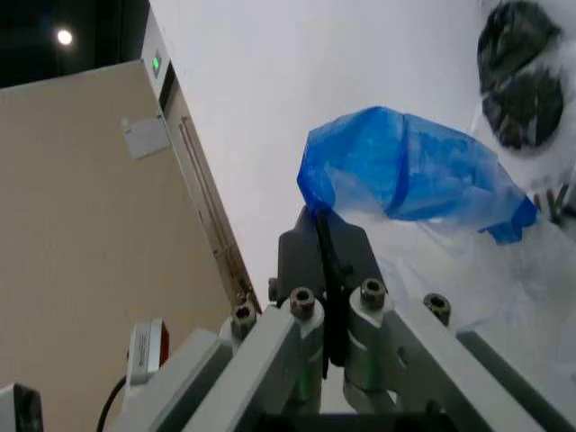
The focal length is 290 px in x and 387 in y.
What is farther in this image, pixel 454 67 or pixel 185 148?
pixel 185 148

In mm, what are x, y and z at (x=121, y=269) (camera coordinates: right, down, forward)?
(-1015, 251, 1797)

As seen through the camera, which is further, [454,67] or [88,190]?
[88,190]

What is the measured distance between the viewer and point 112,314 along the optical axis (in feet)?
5.737

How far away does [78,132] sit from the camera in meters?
1.799

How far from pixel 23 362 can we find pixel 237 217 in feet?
5.125

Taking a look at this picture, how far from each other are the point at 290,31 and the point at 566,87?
16.66 inches

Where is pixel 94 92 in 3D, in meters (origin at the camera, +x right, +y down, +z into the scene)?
(-1.241, -0.603, 1.882)

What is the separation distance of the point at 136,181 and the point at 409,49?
6.190 ft

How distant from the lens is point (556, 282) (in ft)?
1.008

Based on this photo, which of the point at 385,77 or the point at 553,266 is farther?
the point at 385,77

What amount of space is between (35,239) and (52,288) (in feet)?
0.742

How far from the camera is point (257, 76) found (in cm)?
65.8

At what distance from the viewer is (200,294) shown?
200.9 centimetres

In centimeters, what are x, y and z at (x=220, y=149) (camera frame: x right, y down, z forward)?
(-18.5, -14.4, 84.9)

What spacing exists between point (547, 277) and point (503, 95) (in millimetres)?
156

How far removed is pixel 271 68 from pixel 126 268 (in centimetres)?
160.1

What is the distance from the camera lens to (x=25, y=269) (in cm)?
159.9

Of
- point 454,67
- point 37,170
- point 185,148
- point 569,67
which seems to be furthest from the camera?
point 185,148

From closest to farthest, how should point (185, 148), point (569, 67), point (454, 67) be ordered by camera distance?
point (569, 67)
point (454, 67)
point (185, 148)

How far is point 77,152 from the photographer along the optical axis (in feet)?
5.830

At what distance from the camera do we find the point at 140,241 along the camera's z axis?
186.9cm

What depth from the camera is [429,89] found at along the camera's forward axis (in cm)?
41.0
